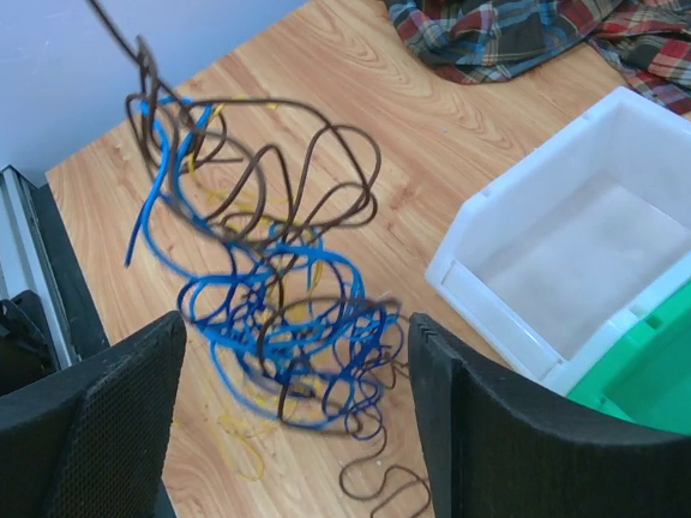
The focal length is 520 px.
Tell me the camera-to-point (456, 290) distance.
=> Approx. 35.6 cm
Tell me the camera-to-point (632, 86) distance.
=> Approx. 45.4 cm
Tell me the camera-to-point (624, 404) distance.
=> Approx. 32.9 cm
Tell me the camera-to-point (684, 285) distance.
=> Approx. 28.2 cm
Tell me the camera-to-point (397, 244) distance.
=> Approx. 42.8 cm
